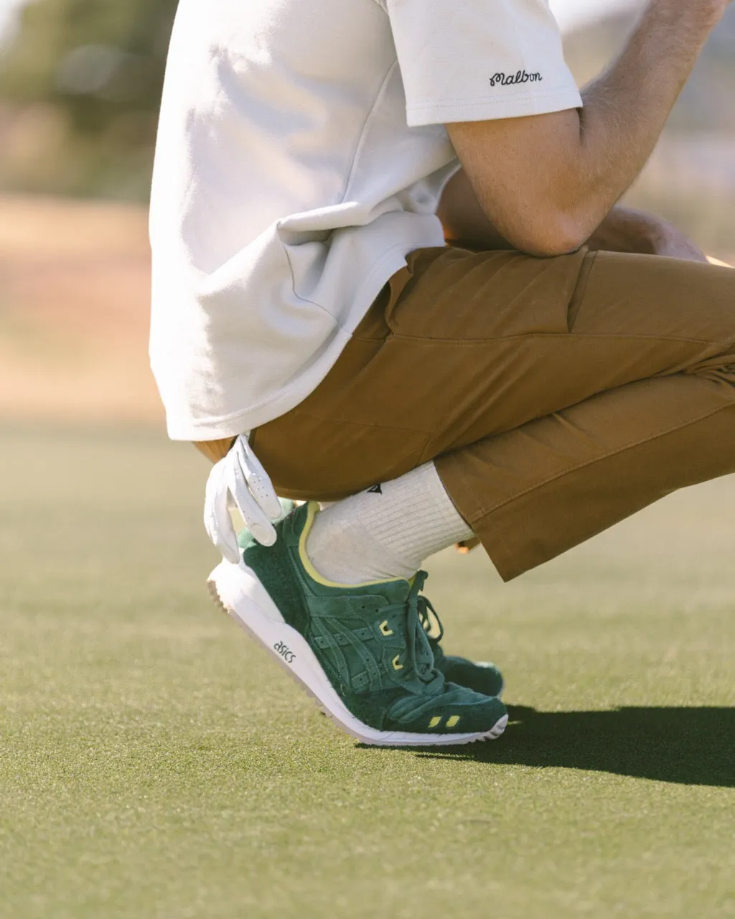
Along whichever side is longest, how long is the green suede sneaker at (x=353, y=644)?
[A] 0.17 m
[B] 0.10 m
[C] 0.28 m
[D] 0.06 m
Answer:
C
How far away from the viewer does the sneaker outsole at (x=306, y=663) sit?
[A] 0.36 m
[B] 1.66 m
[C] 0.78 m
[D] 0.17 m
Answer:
B
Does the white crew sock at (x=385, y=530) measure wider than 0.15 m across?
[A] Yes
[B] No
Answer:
B
